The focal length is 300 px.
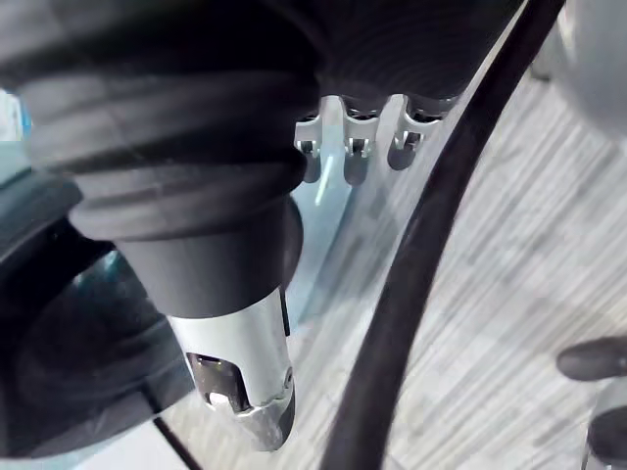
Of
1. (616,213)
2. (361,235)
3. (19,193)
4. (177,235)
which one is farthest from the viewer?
(361,235)

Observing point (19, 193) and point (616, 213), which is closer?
point (19, 193)

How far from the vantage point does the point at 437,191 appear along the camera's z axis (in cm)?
8.3

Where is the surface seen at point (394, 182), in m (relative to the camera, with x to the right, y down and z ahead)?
(0.176, -0.127, 0.589)

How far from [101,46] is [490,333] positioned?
26.14 inches

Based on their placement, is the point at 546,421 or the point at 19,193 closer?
the point at 19,193

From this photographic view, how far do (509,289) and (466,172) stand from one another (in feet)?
1.80

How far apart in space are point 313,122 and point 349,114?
0.053 ft

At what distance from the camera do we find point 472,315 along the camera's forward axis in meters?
0.56

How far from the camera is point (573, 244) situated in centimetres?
46.6

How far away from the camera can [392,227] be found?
23.98 inches

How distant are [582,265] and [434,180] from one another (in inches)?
21.93

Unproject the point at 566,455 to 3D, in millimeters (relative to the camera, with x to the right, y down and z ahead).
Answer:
(471, 381, 517)

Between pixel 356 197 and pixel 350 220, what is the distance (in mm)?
54

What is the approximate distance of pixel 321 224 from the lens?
0.63 metres

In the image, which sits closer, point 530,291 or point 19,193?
point 19,193

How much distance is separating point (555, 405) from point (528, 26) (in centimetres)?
66.4

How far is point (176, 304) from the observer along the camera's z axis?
0.06 m

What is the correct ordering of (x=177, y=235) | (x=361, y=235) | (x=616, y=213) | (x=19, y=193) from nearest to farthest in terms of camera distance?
(x=177, y=235) < (x=19, y=193) < (x=616, y=213) < (x=361, y=235)

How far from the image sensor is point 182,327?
2.45 inches

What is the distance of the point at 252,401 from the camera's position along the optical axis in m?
0.07

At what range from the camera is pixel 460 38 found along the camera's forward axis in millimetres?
68

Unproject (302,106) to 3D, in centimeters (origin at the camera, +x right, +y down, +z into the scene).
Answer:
(-0.1, -2.8, 5.9)
